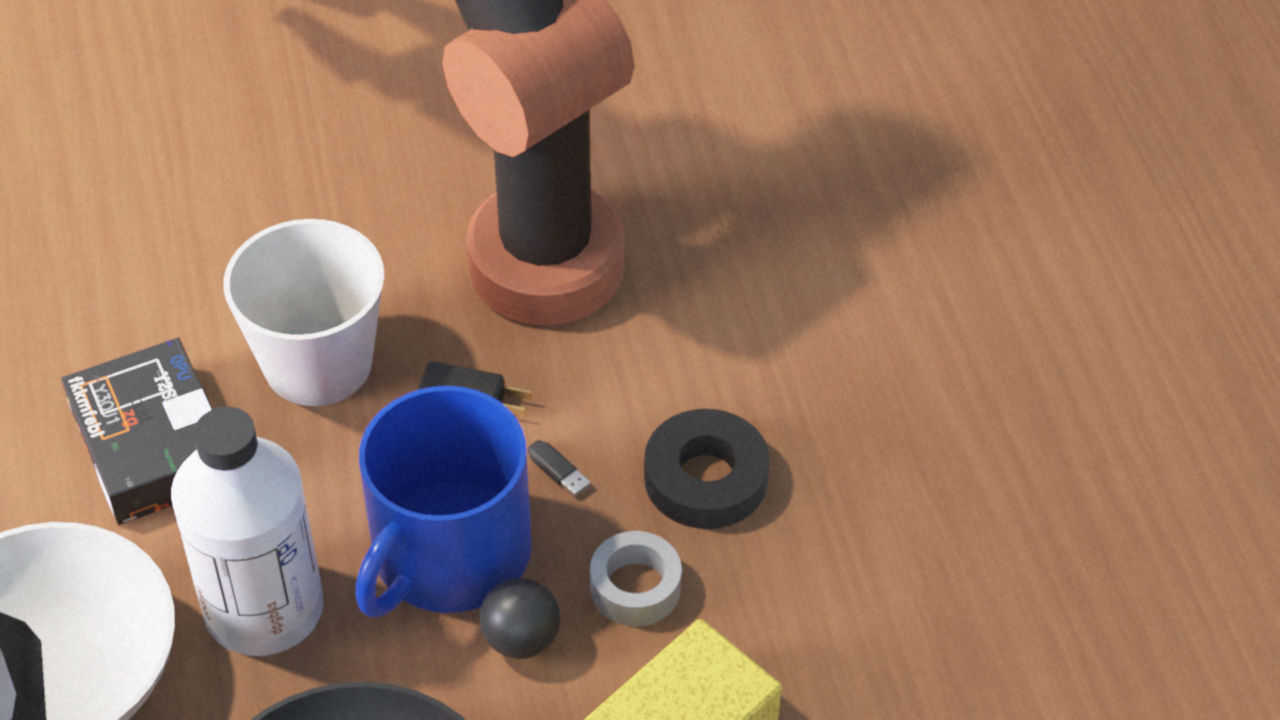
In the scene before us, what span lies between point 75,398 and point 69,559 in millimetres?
109

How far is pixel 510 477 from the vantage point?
4.071ft

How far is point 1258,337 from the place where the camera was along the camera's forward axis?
1.347m

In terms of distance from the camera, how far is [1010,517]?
126.3cm

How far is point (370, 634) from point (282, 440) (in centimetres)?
14.4

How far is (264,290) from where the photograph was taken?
1310 millimetres

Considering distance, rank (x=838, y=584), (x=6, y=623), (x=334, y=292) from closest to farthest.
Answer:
(x=6, y=623)
(x=838, y=584)
(x=334, y=292)

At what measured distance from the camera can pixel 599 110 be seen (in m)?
1.465

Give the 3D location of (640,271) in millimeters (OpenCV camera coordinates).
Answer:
(0, -54, 1377)

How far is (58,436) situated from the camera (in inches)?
50.97

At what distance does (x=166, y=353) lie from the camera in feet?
4.253

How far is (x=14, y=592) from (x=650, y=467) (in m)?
0.352

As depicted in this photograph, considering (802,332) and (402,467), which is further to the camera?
(802,332)

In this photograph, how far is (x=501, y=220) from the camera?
1.326 meters

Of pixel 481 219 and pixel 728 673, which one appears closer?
pixel 728 673

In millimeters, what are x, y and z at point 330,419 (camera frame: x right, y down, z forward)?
(-179, 34, 1304)

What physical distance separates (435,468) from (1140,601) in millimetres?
395
